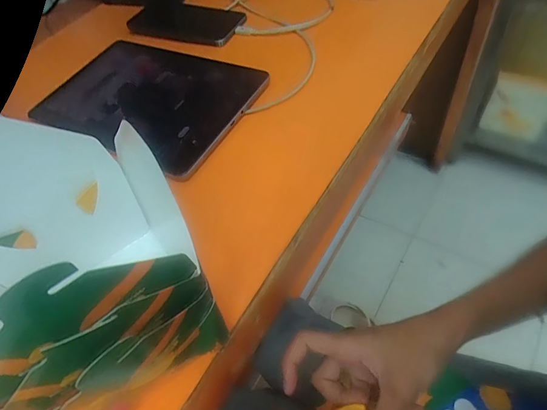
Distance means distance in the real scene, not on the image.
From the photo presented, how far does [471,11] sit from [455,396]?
0.815 m

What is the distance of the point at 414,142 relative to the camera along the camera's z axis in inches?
50.49

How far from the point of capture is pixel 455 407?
397 mm

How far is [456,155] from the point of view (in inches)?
51.78

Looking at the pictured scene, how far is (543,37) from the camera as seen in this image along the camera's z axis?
0.964 meters

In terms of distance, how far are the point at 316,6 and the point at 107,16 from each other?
1.121 ft

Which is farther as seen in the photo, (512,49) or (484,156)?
(484,156)

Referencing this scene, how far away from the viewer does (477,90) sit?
1125 millimetres

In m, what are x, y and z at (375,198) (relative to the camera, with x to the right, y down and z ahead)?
(0.365, -0.023, 1.321)

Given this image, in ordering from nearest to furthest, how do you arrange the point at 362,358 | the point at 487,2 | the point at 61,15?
the point at 362,358 < the point at 61,15 < the point at 487,2

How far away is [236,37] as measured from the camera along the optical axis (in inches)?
19.30

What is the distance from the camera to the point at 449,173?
1264mm

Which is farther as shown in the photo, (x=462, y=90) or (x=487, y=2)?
(x=462, y=90)

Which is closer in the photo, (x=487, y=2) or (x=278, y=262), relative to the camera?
(x=278, y=262)

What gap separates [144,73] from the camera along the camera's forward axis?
45.2 cm

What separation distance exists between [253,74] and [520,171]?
45.10 inches

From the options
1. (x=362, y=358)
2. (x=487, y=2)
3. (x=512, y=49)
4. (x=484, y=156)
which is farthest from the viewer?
(x=484, y=156)

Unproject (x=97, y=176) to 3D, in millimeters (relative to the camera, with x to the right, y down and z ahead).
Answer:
(-109, -18, 228)

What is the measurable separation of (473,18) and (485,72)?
0.868 ft

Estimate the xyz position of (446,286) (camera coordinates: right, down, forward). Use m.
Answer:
(0.524, 0.248, 1.115)

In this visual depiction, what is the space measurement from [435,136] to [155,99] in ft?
3.613

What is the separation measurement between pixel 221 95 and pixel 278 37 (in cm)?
12.8

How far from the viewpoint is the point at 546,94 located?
44.39 inches
